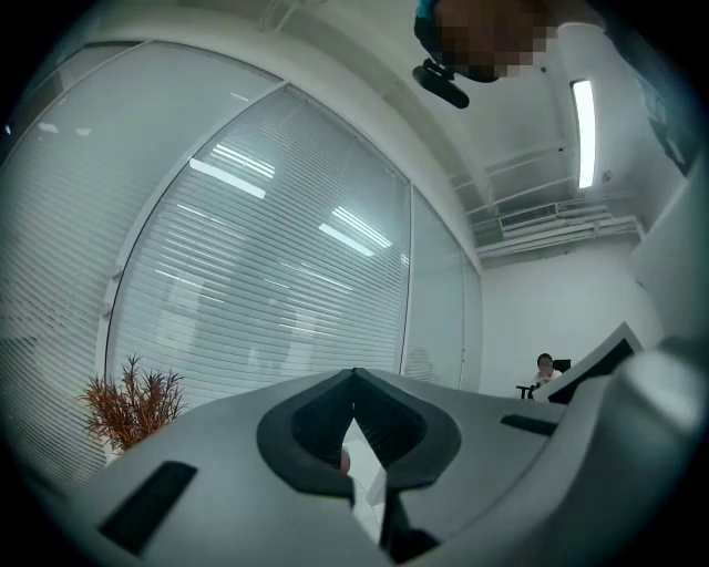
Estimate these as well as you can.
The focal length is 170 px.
The z-distance from the camera to the spot at pixel (x=499, y=185) is 1730 mm.
From where the picture was taken, the spot at pixel (x=398, y=234) is about 915 mm away.
Relative to the camera, the spot at pixel (x=297, y=315) sits at a depth of 505 mm.
The spot at pixel (x=458, y=176) is more remote from the camera than the spot at pixel (x=263, y=347) by 1503 mm.
The spot at pixel (x=298, y=173) appears at a camera distance of 577 mm.
The range from the camera to the spot at pixel (x=277, y=344) is 451 mm.
The real-world distance between the spot at pixel (x=398, y=234) and the spot at pixel (x=499, y=185) is approximately 2272 mm.
